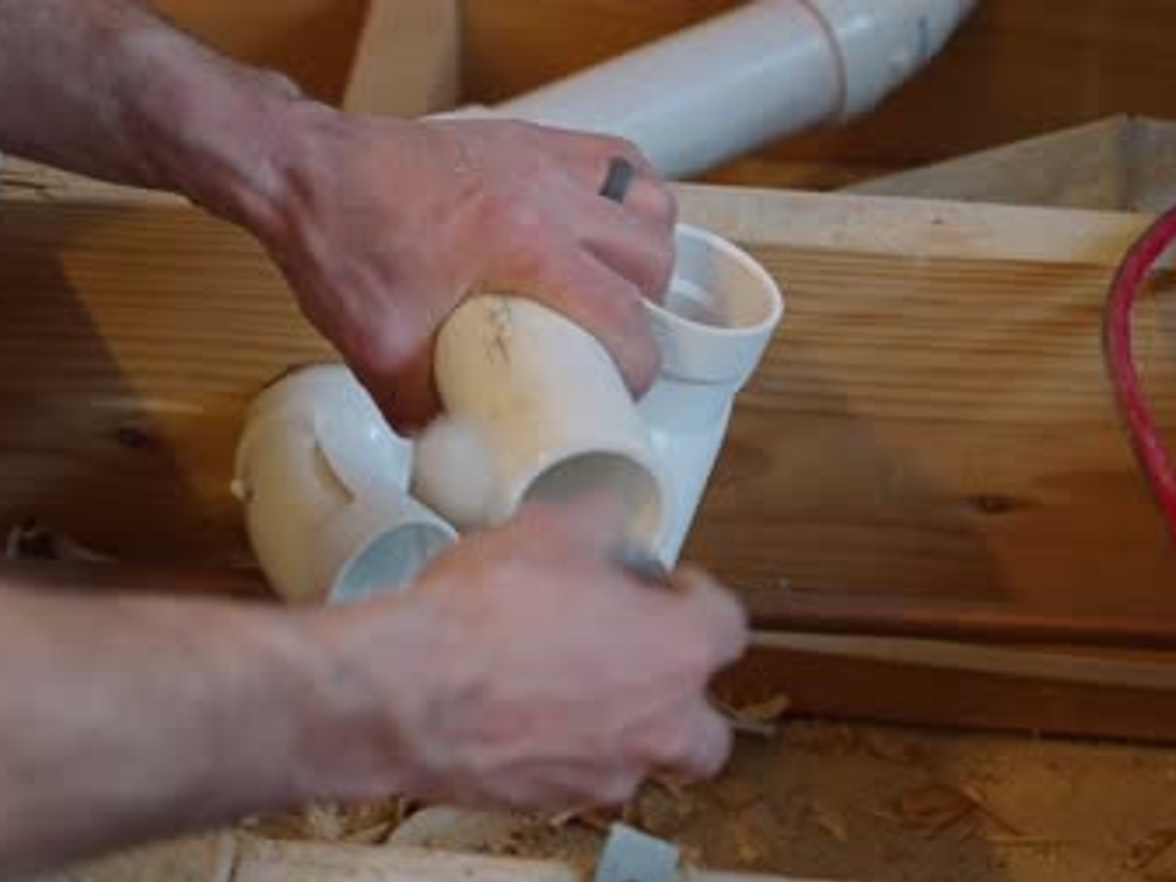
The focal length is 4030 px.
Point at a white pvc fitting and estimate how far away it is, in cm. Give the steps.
Position in the image: (705, 365)
Edge pixels: (666, 561), (726, 243)
Size in the image = √((726 − 666)² + (561 − 243)²) = 324 px
Physical size ≈ 8.5 cm
Depth = focal length × physical size / size in the image = 4030 × 8.5 / 324 = 105.7 cm
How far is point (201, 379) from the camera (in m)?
1.198
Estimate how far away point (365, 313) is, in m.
1.043
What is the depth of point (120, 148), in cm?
109.6
